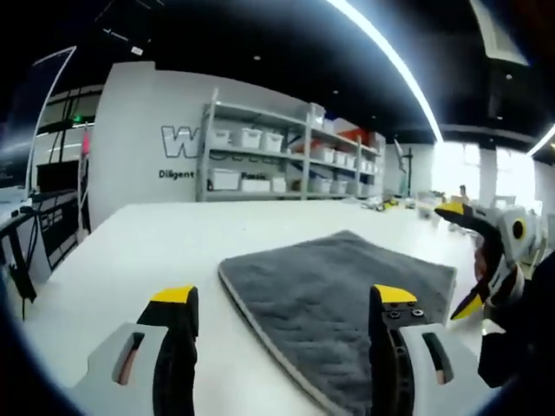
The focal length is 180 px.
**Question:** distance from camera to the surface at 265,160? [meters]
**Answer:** About 3.038 m.

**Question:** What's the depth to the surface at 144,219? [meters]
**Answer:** About 0.525 m.

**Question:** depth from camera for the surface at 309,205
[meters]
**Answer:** About 1.144 m.

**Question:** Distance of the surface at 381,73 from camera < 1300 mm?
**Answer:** No.

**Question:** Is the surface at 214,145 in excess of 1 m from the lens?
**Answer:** Yes.

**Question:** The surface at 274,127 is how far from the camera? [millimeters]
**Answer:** About 2960 mm.

